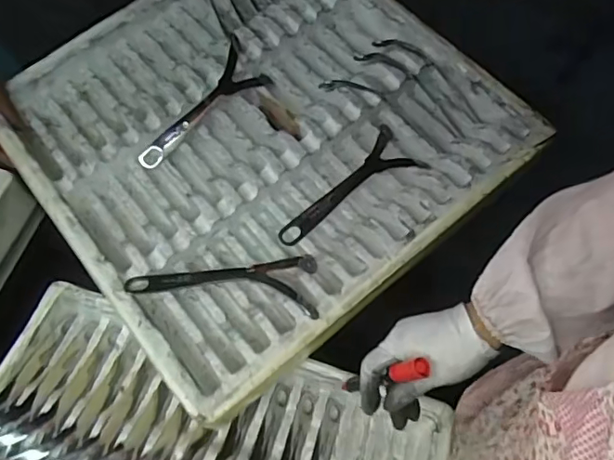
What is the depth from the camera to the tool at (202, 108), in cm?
72.4
